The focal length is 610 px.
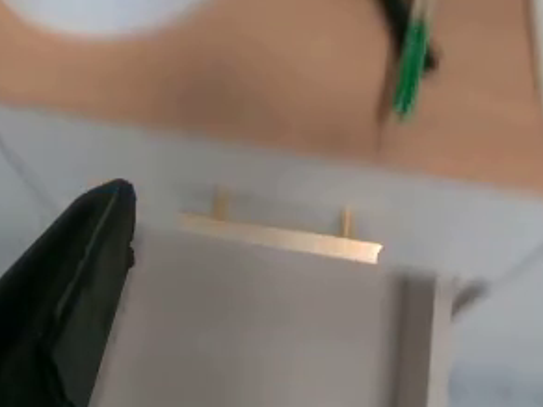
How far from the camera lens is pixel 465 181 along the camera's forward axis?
0.329 m

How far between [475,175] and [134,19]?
0.205 m

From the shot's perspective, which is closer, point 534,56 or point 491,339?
point 534,56

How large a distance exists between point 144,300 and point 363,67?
44.5cm

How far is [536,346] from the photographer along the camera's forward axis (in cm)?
61.1

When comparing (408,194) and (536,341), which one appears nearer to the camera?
(408,194)

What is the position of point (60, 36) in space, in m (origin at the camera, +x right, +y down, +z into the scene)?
(-0.118, -0.094, 0.354)

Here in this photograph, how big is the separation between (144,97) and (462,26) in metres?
0.201

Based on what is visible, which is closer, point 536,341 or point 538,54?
point 538,54

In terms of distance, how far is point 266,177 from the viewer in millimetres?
363

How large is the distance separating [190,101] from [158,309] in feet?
1.337

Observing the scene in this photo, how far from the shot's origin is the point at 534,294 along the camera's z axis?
0.469m

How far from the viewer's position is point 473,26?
0.377 m

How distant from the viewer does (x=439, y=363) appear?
55.1 cm

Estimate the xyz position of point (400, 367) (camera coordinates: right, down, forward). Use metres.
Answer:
(0.149, 0.188, 0.681)

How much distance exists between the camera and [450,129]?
1.123ft

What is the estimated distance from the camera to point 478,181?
329 mm

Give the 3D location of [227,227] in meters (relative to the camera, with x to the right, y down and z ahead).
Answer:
(-0.030, 0.018, 0.437)

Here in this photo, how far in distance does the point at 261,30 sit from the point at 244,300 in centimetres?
40.2

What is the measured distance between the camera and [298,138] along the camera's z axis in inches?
13.18

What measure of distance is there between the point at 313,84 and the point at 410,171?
0.076m
